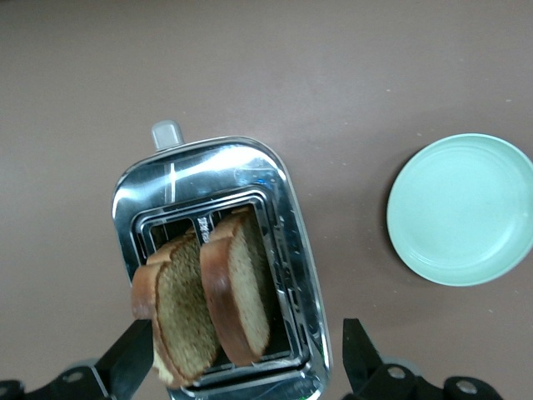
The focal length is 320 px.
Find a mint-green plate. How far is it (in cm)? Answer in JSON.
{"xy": [460, 208], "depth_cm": 43.1}
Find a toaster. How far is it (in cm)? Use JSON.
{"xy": [181, 189], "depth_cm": 25.5}
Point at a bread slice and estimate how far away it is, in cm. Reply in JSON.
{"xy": [237, 283], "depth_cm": 23.1}
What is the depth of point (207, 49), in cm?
41.7
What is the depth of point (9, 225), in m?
0.456
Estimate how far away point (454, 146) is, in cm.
41.0
